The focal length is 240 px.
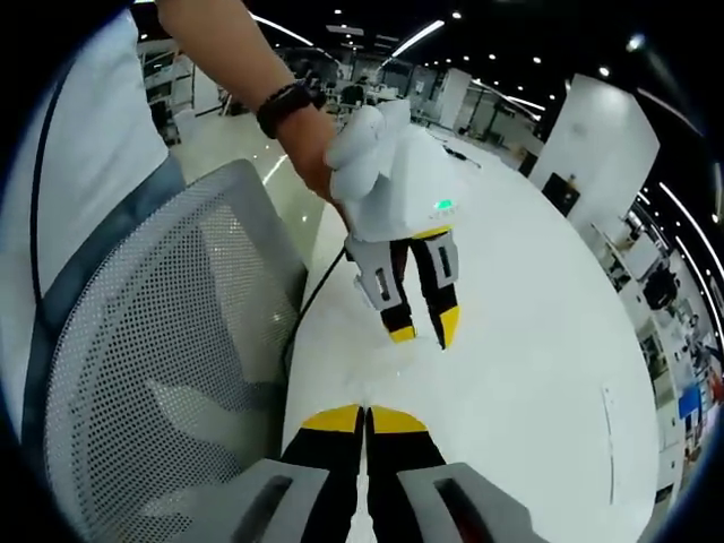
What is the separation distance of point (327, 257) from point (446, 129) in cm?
519.7

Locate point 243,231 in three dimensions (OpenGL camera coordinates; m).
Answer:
(-0.103, 0.050, -0.183)

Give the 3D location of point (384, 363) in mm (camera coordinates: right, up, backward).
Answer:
(22, -78, -241)

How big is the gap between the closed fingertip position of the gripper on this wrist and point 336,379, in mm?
104

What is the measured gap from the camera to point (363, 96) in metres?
3.219

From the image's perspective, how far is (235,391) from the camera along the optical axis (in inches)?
6.43

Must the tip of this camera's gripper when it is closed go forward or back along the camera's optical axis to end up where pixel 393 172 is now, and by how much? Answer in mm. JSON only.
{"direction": "back", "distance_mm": 30}

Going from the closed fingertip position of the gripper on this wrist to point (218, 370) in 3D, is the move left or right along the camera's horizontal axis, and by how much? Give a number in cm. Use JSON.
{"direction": "left", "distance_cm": 12.1}

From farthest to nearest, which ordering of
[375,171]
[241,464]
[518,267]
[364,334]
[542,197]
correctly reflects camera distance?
[542,197]
[518,267]
[364,334]
[241,464]
[375,171]

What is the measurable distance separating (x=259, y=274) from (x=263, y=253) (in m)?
0.020

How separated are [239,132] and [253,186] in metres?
3.164

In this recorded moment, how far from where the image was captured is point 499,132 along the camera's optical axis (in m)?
3.635

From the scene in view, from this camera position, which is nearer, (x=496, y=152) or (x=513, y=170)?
(x=513, y=170)

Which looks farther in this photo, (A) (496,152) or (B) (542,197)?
(A) (496,152)

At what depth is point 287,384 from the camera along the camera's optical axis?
0.208m

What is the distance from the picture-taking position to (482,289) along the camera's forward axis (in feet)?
1.147

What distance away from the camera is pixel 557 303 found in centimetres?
38.6

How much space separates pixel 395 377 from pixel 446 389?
6.1 centimetres

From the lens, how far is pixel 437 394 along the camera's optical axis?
22.9 cm

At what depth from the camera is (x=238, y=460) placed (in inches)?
5.66

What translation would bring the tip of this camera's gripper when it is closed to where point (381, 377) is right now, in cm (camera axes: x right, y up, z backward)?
(0.8, -3.4, -10.3)

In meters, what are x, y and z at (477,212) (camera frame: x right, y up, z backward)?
(0.293, 0.196, -0.536)

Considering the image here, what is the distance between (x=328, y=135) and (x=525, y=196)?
1.059 m

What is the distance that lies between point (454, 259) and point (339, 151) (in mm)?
132

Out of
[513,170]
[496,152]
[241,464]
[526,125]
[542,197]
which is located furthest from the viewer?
[496,152]

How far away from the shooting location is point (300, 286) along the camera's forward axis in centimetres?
27.8

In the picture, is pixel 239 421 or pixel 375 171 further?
pixel 239 421
